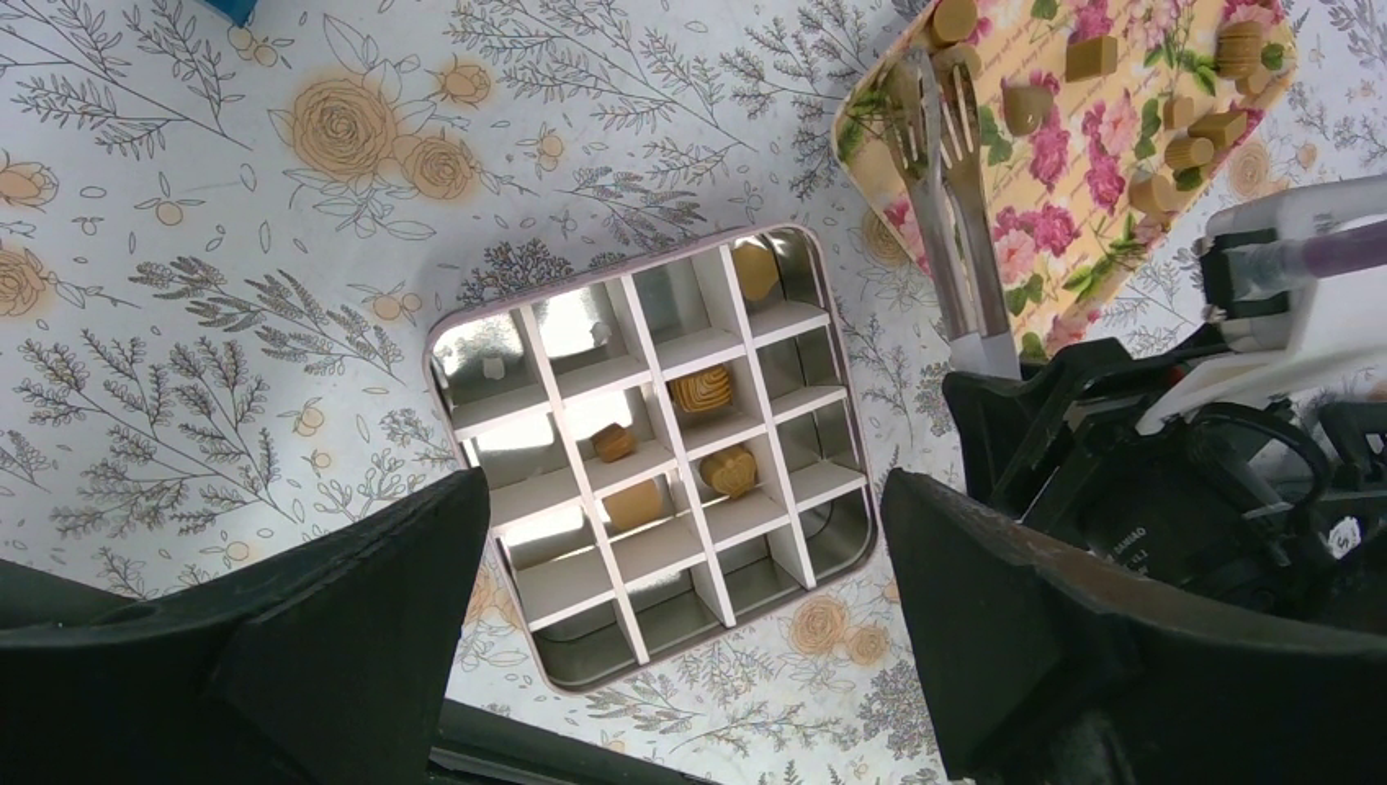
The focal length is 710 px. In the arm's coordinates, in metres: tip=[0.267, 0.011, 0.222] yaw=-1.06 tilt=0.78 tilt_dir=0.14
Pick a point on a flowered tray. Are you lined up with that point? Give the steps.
Flowered tray: pixel (1072, 236)
Spot straight below the gripper: (562, 385)
Offset right in the picture ≈ 0.322 m
Offset up in the picture ≈ 0.074 m
Picture right, in the arm's axes = (cos(yaw), sin(yaw)) = (cos(-1.06), sin(-1.06)) = (0.489, -0.872)
Picture up, in the arm's axes = (-sin(yaw), cos(yaw)) = (0.872, 0.489)
Move = offset right × picture right + offset up × picture up = 0.322 × (0.489, -0.872) + 0.074 × (0.872, 0.489) = (0.222, -0.245) m
Target = tip + move = (0.267, 0.011) + (0.222, -0.245) = (0.489, -0.234) m
Distance to move = √(0.222² + (-0.245)²) = 0.331 m
Lined up (within 0.02 m)? 0.331 ≥ 0.02, so no
